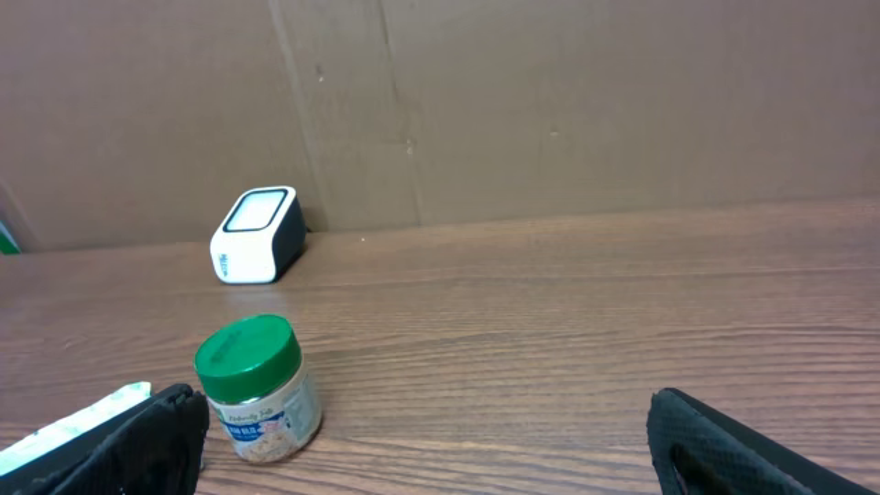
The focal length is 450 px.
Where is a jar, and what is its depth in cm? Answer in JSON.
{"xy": [252, 370], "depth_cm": 27.9}
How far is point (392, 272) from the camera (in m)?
0.538
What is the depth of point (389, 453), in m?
0.307
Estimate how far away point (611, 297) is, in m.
0.428
